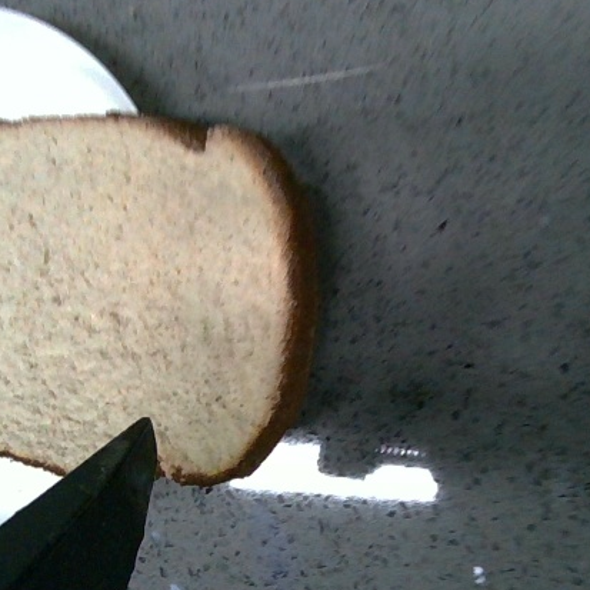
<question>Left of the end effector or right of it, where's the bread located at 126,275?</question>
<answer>Left.</answer>
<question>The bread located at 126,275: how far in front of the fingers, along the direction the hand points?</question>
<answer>Roughly 63mm.</answer>
